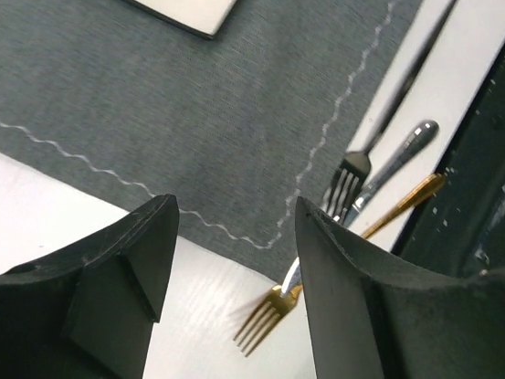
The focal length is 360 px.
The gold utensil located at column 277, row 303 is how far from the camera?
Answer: 0.279 m
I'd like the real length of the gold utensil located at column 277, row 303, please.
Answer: 0.063 m
